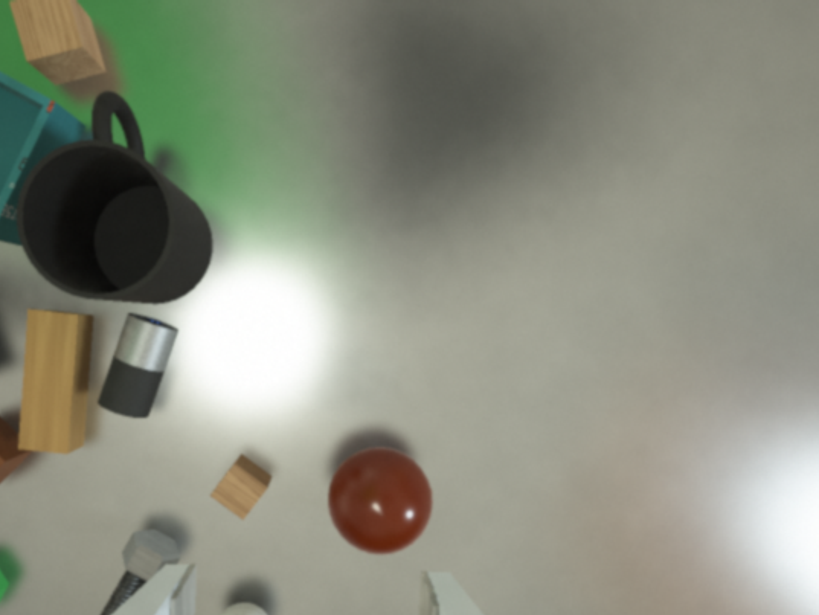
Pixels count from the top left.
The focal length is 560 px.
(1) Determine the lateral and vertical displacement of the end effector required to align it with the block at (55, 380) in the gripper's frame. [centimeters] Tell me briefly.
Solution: That's 17.0cm left and 3.8cm up.
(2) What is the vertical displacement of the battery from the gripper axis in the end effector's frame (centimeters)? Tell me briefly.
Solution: Go 4.7cm up.
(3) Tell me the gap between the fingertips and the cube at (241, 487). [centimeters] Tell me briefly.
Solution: 21.5cm in a straight line.
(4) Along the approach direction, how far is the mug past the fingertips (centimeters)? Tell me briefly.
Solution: 22.7cm more.
